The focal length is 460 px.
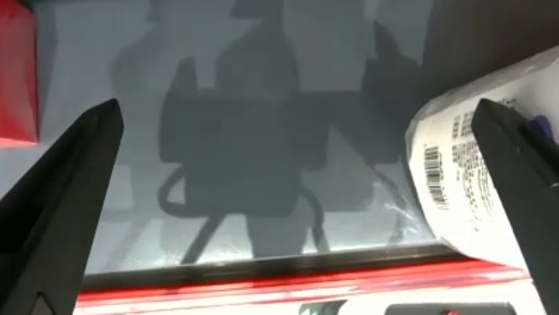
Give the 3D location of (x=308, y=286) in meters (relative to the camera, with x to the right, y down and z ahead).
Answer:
(0.013, 0.059, 0.216)

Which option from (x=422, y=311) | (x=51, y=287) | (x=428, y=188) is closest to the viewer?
(x=51, y=287)

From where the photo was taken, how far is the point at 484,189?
0.151 metres

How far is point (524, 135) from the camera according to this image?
11.1 centimetres

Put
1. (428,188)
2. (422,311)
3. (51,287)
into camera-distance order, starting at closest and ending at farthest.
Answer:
(51,287), (428,188), (422,311)

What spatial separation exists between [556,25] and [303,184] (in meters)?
0.150

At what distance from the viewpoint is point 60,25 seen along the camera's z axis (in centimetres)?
21.6

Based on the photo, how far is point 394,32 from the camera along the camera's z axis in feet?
0.742

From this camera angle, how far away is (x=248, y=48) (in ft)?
0.726

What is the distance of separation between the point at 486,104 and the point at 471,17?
0.403ft

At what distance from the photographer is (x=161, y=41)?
0.717 feet

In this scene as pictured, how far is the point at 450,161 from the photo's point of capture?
0.172m

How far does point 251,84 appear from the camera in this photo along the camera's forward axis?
22.0 centimetres

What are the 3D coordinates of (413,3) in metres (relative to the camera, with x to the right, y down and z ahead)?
(0.067, -0.077, 0.227)

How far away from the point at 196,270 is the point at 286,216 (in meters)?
0.048

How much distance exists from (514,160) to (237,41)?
14.7 centimetres

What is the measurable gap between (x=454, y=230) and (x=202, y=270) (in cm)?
11.1

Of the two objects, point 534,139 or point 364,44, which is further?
point 364,44

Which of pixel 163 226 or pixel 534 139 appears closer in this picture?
pixel 534 139

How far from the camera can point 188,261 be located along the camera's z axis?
21.4cm

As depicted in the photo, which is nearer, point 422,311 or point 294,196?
point 294,196

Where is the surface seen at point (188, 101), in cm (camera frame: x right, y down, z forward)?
(-4.3, -2.7, 21.8)

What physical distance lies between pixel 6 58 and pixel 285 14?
0.411 feet
